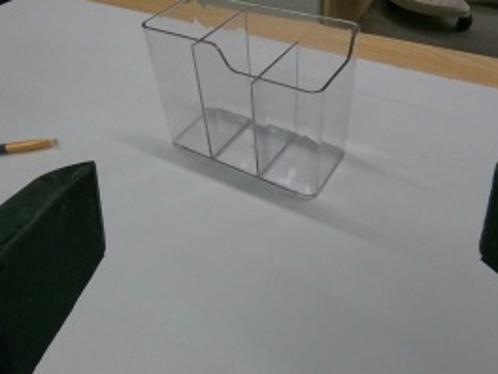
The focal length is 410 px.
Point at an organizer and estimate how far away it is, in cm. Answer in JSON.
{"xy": [257, 95], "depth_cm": 24.1}
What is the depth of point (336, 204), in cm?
27.0
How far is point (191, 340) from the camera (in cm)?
20.8
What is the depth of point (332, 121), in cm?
25.2
